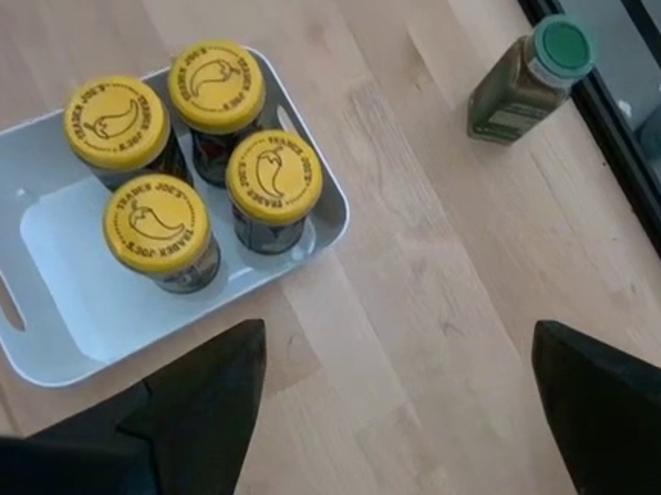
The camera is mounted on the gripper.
Prompt: For a person standing where the camera is and facing the same way, which hand, left or right, is nearer to the yellow lid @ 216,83?
Response: left

Prompt: To start with the leftmost of the two items in the image, which should the arm pick up, the yellow-lidded spice jar @ 161,242 or the green-lidded jar @ 522,90?
Response: the yellow-lidded spice jar

Prompt: If someone pokes the right side of the yellow lid from the camera's perspective, does it slide closer or farther with respect to the green-lidded jar @ 522,90?
Response: farther

Prompt: If a banner gradually covered the image from the top down, which of the yellow lid or the yellow-lidded spice jar @ 161,242 would be hidden first?
Response: the yellow lid

Prompt: In standard image coordinates, where y grows downward, which of the yellow-lidded spice jar @ 161,242 or the green-lidded jar @ 522,90 has the larger y value?
Response: the yellow-lidded spice jar

